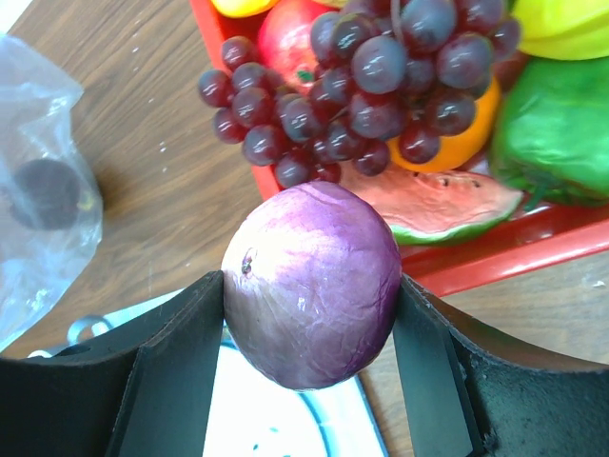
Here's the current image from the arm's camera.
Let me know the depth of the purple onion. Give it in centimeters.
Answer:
12 cm
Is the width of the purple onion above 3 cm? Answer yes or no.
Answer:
yes
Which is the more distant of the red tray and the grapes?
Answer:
the red tray
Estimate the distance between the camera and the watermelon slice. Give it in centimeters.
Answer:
24 cm
